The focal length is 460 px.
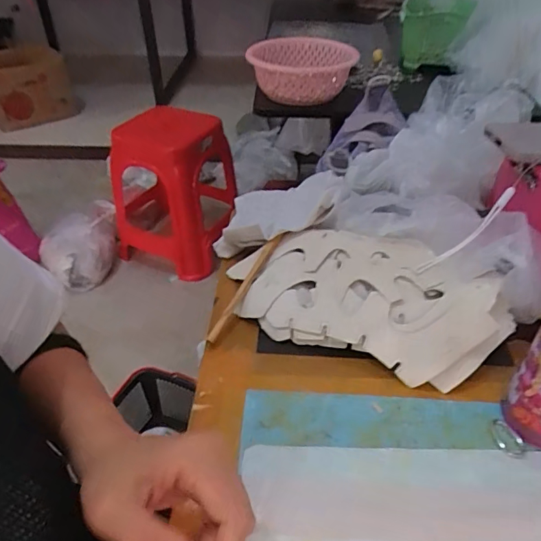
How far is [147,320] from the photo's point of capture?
1.541 meters

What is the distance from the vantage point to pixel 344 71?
0.929m

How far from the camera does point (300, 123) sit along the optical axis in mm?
1926

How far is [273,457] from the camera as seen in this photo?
363mm

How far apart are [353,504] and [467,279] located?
0.768 feet

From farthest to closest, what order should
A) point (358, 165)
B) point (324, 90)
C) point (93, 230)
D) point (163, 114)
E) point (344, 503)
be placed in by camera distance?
point (93, 230) → point (163, 114) → point (324, 90) → point (358, 165) → point (344, 503)

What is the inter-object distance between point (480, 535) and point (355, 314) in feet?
0.658

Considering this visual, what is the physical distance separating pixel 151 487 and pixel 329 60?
3.149 ft

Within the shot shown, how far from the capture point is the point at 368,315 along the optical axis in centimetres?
44.3

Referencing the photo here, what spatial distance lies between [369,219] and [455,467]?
0.263 m

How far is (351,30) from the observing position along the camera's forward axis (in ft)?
4.412

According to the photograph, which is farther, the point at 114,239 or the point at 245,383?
the point at 114,239

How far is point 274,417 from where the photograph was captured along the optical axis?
393 mm

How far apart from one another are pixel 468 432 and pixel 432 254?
7.03 inches

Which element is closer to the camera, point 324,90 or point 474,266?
point 474,266

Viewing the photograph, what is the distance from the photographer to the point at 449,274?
0.453m

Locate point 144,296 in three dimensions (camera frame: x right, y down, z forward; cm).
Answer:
(-44.6, 9.1, 161.6)

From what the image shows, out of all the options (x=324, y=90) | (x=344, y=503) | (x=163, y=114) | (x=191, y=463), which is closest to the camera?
(x=191, y=463)

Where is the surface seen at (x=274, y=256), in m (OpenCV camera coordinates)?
(0.004, -0.016, 0.519)

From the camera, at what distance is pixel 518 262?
387 millimetres

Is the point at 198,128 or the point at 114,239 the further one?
the point at 114,239

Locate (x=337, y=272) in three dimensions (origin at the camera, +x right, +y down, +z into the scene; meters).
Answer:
(0.070, 0.003, 0.480)

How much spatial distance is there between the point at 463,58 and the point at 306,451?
3.446ft
